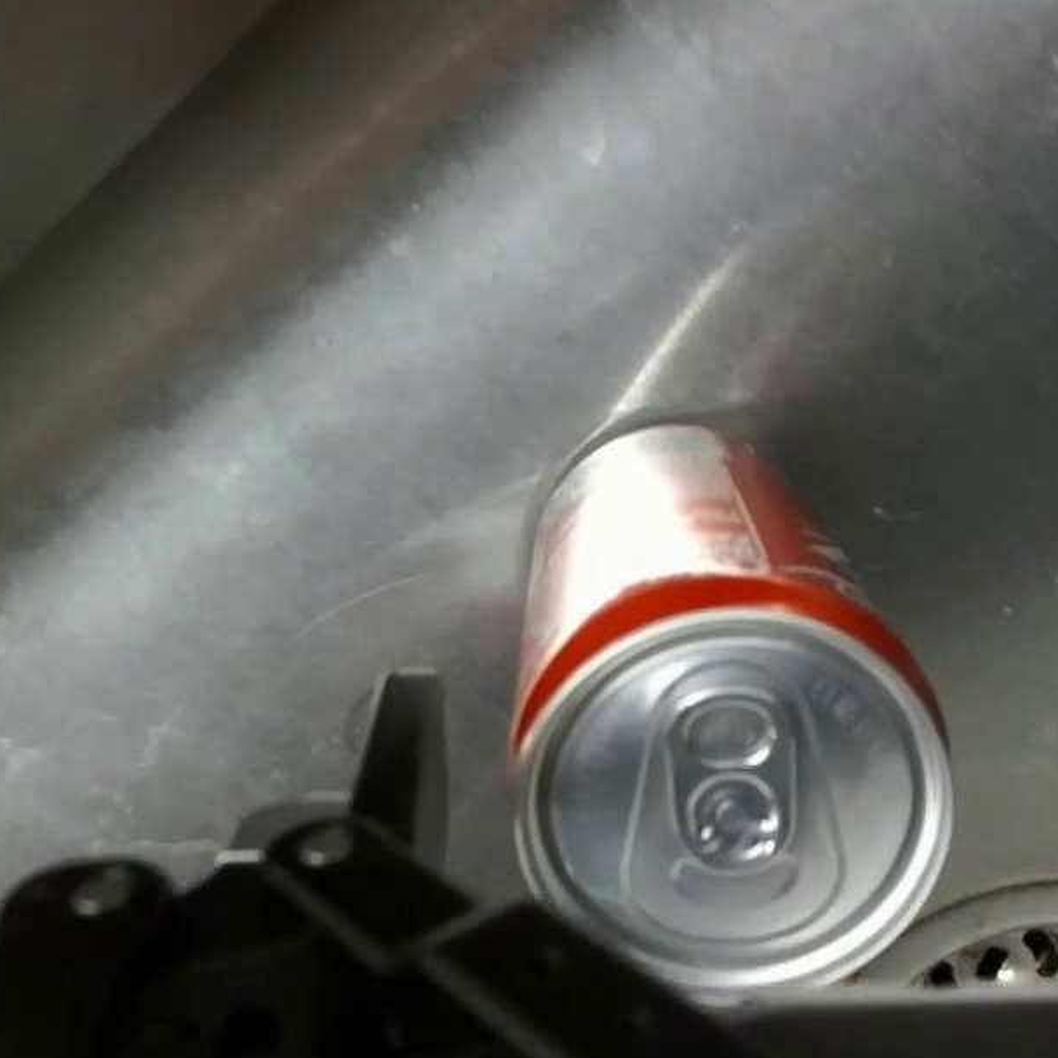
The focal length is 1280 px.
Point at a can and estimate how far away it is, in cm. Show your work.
Position in the image: (731, 771)
Edge pixels: (515, 708), (937, 708)
Apparent size = 937 − 515 = 422 px
Physical size ≈ 5.2 cm
Distance = focal length × physical size ÷ apparent size = 1280 × 5.2 ÷ 422 = 15.8 cm
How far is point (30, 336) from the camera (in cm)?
23.3
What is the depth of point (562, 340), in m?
0.235
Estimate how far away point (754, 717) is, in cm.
15.5
